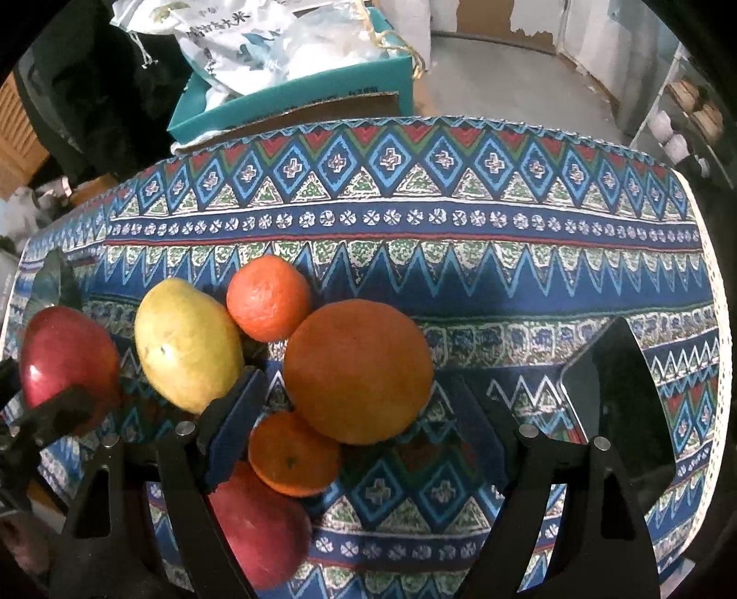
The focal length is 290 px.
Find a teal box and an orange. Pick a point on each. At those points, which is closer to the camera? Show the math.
Teal box: pixel (385, 75), depth ≈ 27.7 cm
Orange: pixel (357, 362), depth ≈ 10.5 cm
Depths: 10.5 < 27.7
Answer: orange
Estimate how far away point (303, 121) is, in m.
0.331
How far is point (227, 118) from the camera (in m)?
0.298
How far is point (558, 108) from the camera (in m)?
0.660
